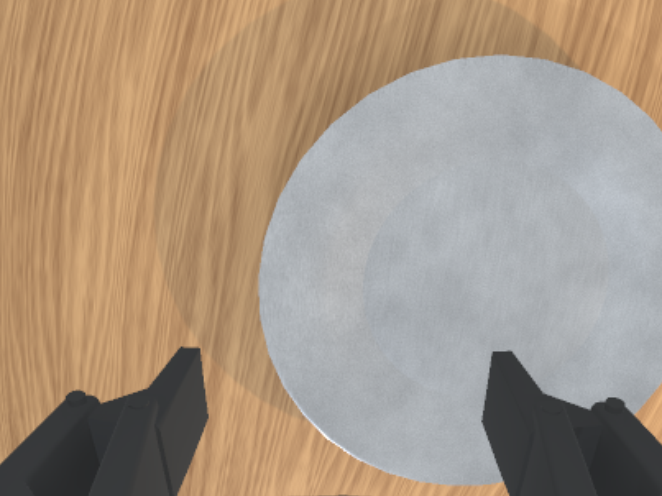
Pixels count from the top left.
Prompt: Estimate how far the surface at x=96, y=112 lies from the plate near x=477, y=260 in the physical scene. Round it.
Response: About 20 centimetres

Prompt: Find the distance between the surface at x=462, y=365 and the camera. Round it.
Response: About 27 centimetres

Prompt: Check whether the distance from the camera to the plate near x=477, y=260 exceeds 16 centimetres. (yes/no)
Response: Yes

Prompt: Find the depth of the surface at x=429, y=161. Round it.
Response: About 24 centimetres

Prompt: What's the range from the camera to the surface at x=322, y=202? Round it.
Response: About 23 centimetres

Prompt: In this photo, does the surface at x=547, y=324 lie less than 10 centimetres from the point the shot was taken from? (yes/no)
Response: No

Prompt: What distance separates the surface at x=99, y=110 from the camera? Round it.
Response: About 24 centimetres

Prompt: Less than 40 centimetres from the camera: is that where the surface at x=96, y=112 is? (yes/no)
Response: Yes

